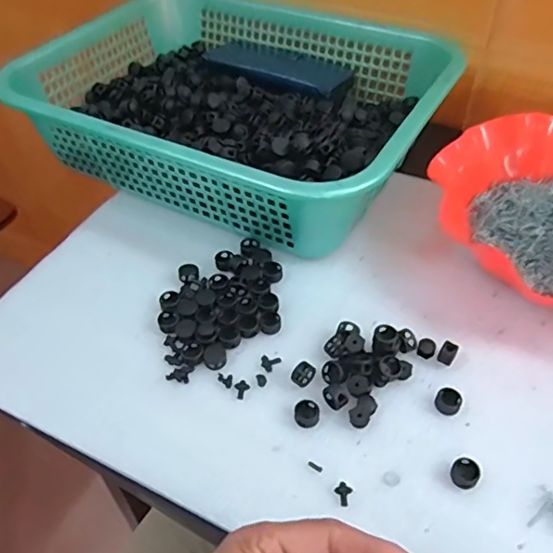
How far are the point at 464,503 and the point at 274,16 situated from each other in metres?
0.548

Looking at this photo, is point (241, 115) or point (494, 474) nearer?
point (494, 474)

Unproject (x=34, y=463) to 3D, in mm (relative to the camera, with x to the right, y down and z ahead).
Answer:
(-481, 372, 1149)

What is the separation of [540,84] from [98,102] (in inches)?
18.17

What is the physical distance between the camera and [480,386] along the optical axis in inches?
16.22

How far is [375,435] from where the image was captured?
0.389 metres

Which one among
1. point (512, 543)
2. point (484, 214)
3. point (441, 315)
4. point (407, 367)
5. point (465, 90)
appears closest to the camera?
point (512, 543)

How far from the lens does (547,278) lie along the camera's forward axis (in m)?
0.467

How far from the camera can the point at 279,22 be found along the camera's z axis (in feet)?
2.163

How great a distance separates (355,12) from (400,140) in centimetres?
26.5

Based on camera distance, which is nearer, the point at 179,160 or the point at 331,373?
the point at 331,373

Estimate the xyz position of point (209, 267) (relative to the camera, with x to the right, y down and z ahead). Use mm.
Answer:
(-57, -8, 488)

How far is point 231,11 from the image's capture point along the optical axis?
68.1 cm

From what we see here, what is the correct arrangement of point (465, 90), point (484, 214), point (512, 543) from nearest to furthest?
point (512, 543) → point (484, 214) → point (465, 90)

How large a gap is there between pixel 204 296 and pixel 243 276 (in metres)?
0.036

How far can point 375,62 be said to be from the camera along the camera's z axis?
622 millimetres

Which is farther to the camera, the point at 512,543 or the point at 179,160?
the point at 179,160

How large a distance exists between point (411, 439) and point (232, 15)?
53.6 centimetres

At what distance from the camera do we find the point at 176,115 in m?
0.570

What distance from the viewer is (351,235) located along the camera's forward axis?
515mm

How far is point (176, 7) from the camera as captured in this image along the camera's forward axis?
2.238 ft

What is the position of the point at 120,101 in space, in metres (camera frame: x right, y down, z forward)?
(-0.159, -0.178, 0.578)

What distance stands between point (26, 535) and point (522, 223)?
1.044 metres
